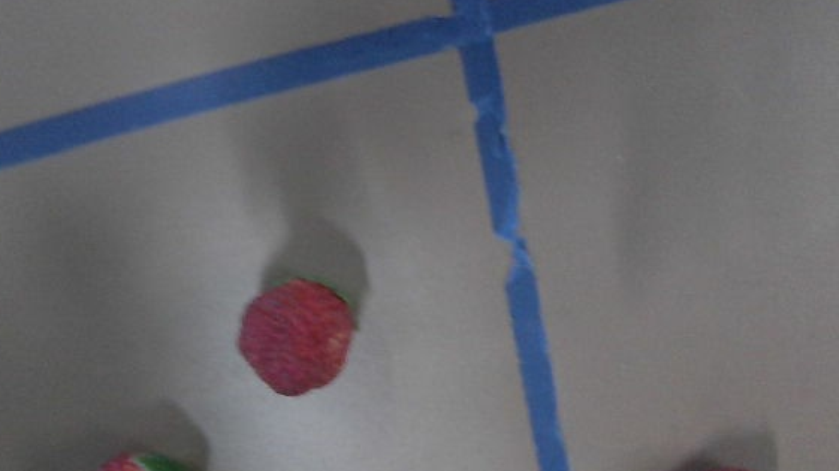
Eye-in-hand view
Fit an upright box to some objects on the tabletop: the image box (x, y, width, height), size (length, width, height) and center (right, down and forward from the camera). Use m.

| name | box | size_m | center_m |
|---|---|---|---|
| red strawberry | [238, 280, 116, 116] | [0.028, 0.027, 0.034] | [-0.032, 0.024, 0.188] |

